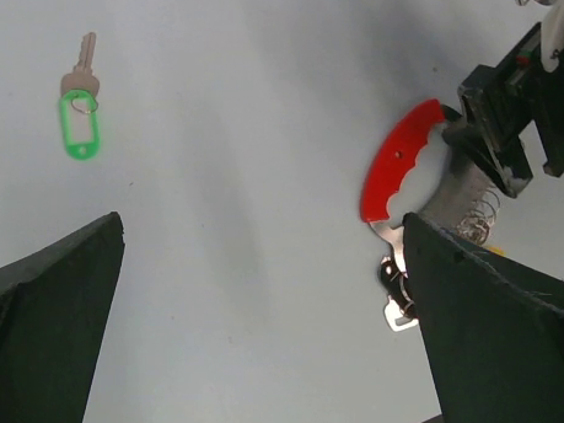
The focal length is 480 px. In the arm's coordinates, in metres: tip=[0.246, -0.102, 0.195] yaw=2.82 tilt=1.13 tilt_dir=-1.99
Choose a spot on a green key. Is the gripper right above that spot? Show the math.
Green key: at (81, 119)
Where the gripper would land: (212, 263)
Error right in the picture ≈ -0.093 m
Error up in the picture ≈ 0.098 m
Picture right, in the arm's axes = (cos(yaw), sin(yaw)) = (cos(2.82), sin(2.82)) = (-0.949, 0.316)
Picture up, in the arm's axes = (-sin(yaw), cos(yaw)) = (-0.316, -0.949)
Move = error right × picture right + error up × picture up = -0.093 × (-0.949, 0.316) + 0.098 × (-0.316, -0.949) = (0.057, -0.122) m
Target = tip + move = (0.246, -0.102) + (0.057, -0.122) = (0.303, -0.224) m
Distance to move = √(0.057² + (-0.122)²) = 0.135 m
Lined up (within 0.02 m)? 0.135 ≥ 0.02, so no
